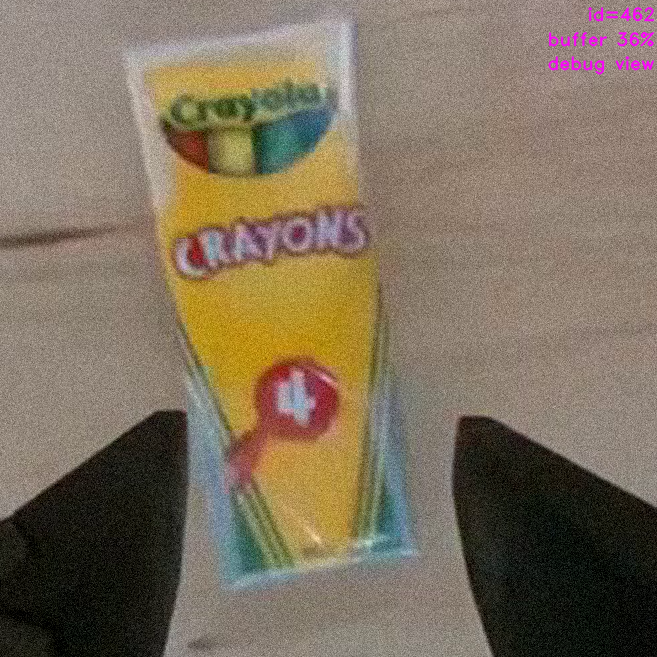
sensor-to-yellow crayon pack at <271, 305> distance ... 0.146 m
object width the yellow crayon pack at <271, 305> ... 0.035 m
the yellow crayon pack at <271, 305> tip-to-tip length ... 0.094 m
